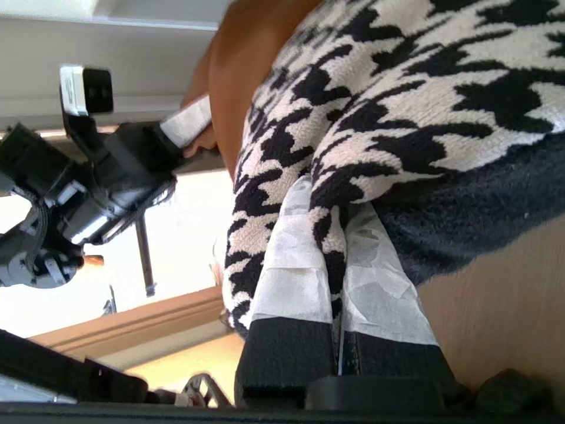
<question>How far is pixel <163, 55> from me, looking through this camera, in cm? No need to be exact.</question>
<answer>54 cm.</answer>
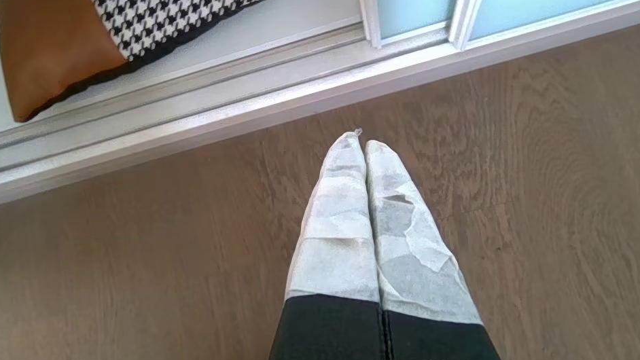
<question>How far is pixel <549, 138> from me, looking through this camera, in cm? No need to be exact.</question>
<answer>68 cm.</answer>
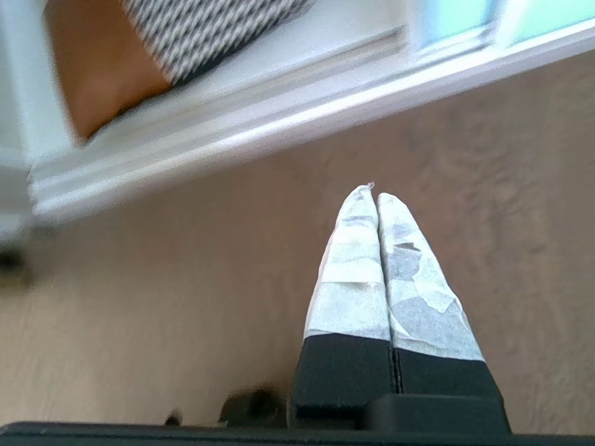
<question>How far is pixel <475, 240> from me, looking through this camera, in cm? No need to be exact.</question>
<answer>64 cm.</answer>
